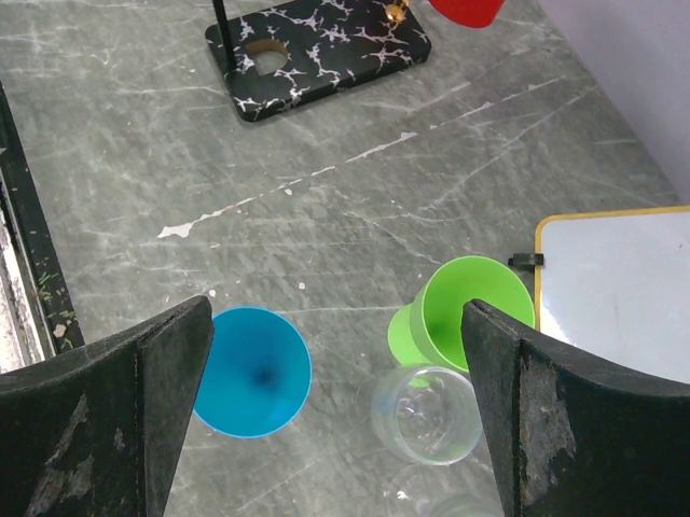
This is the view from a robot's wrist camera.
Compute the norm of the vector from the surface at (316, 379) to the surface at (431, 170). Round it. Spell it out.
twenty-eight centimetres
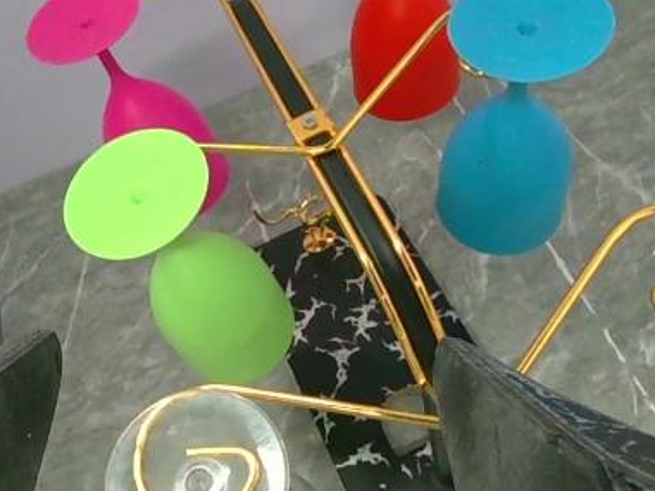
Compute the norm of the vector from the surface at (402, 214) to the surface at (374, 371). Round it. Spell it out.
sixteen centimetres
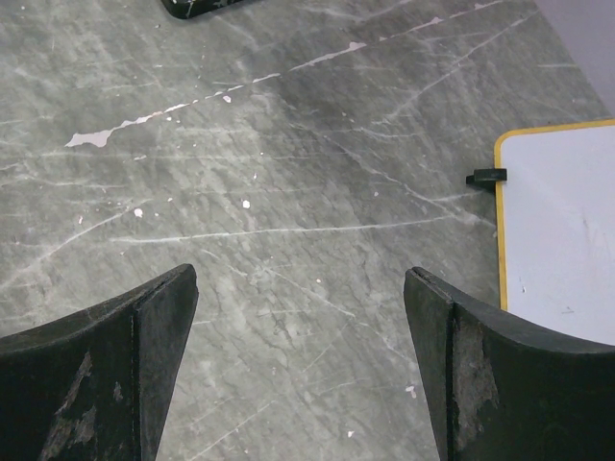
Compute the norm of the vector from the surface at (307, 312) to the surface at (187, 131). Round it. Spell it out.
twenty centimetres
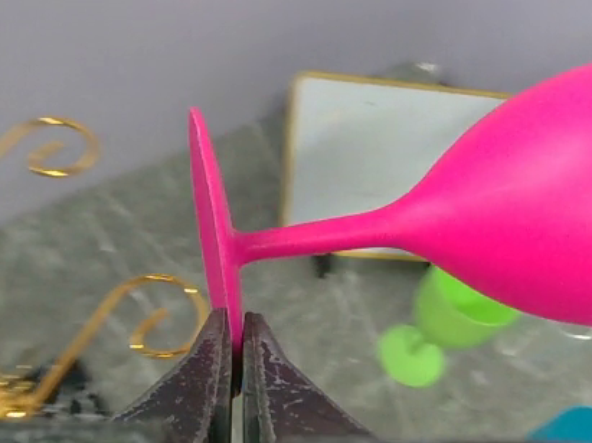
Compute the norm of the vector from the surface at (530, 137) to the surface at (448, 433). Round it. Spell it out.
fifty-two centimetres
